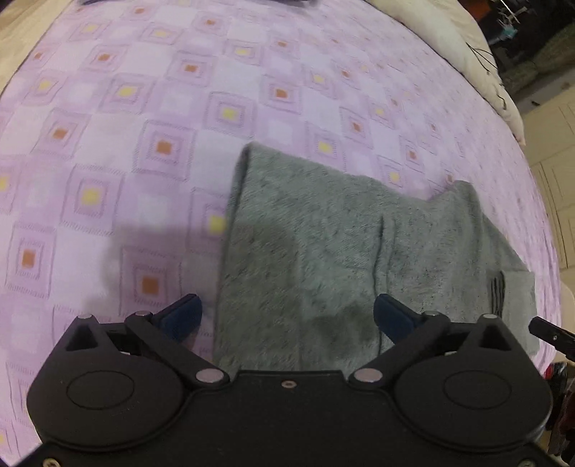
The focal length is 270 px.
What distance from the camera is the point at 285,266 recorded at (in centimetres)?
14.4

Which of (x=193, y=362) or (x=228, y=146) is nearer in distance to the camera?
(x=193, y=362)

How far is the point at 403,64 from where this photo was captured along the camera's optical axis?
0.342m

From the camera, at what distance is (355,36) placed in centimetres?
29.9

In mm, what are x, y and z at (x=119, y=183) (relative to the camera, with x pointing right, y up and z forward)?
(-88, 29, 117)

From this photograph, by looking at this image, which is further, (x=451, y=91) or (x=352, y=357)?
(x=451, y=91)

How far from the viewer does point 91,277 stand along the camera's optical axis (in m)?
0.100

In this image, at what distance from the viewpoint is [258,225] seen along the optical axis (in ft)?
0.471

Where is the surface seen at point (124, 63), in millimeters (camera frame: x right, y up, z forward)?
(-116, 123, 133)

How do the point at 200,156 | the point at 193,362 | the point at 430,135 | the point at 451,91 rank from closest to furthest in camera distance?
the point at 193,362 → the point at 200,156 → the point at 430,135 → the point at 451,91

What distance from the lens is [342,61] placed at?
247mm

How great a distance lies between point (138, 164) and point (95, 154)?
0.028 m

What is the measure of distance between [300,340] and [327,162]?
4.70 inches

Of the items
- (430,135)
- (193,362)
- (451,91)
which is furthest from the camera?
(451,91)

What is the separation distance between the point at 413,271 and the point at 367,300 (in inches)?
2.09

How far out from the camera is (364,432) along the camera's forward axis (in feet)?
0.140

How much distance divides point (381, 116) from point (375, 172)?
0.080 m

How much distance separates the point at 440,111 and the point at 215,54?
34.4 centimetres

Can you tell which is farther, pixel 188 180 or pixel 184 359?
pixel 188 180

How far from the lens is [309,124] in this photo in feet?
0.619

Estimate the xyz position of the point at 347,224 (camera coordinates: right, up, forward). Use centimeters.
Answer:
(3.8, 1.0, 17.4)

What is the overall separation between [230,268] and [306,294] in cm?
4.5

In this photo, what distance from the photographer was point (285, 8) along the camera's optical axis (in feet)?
0.797
